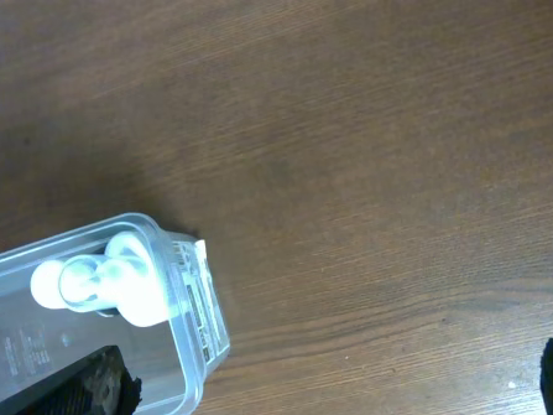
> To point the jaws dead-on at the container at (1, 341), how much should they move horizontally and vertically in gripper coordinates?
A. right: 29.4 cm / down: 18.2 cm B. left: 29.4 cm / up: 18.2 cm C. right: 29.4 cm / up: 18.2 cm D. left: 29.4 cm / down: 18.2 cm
D
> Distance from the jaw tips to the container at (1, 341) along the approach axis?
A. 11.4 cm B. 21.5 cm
B
